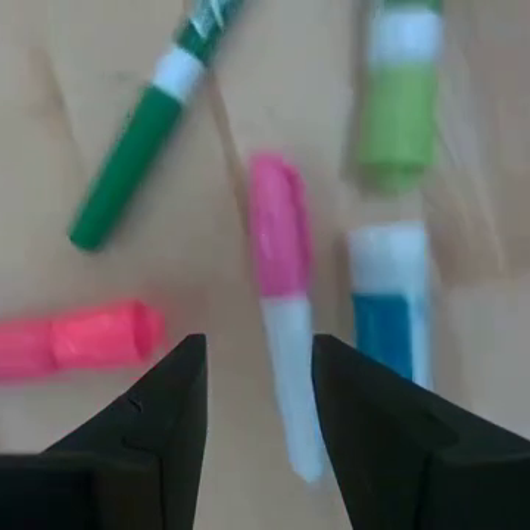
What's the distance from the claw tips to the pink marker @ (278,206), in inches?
1.4 inches
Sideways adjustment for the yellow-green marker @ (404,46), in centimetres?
3.2 centimetres right
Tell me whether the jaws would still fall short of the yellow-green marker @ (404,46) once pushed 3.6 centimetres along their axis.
No
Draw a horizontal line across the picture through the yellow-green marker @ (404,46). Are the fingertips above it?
No
